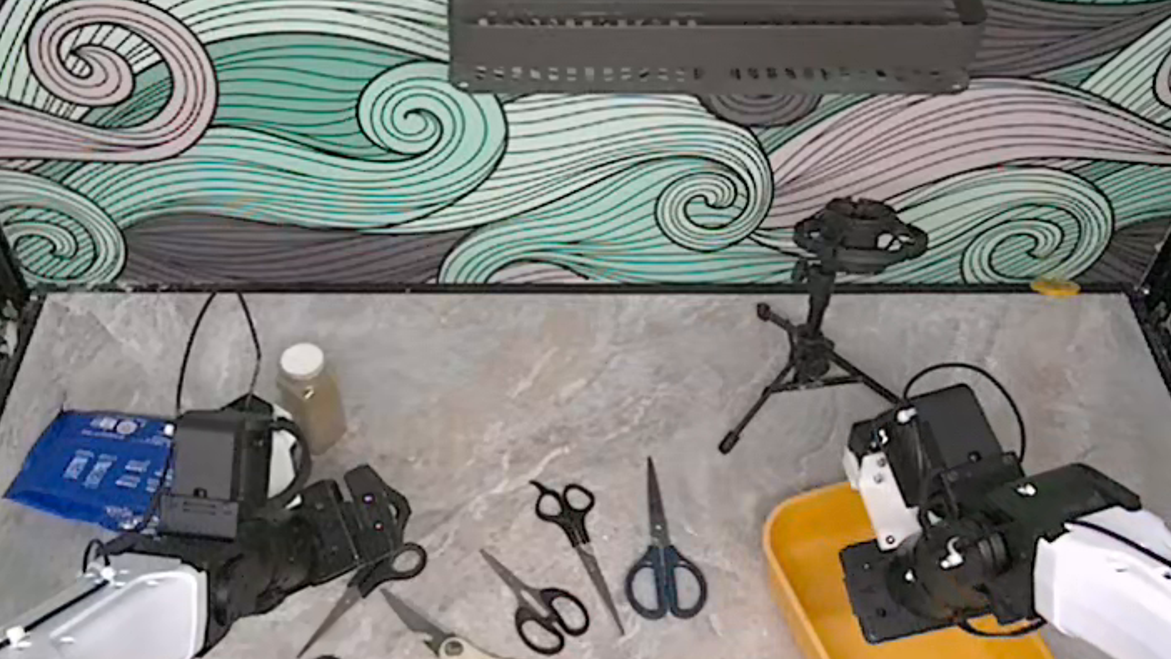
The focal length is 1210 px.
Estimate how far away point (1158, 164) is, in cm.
117.1
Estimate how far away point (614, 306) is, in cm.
123.4
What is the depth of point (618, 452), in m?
1.105
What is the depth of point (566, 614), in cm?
100.0
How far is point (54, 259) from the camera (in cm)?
125.5
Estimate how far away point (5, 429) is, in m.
1.125
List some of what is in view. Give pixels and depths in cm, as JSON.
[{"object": "black mini tripod", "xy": [851, 232], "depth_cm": 88.6}, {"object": "small spice bottle", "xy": [314, 397], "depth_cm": 104.8}]
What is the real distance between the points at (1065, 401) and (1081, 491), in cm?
55.5
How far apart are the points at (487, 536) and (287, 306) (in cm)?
35.4
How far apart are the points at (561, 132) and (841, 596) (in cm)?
52.9
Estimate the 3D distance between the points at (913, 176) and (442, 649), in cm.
64.4
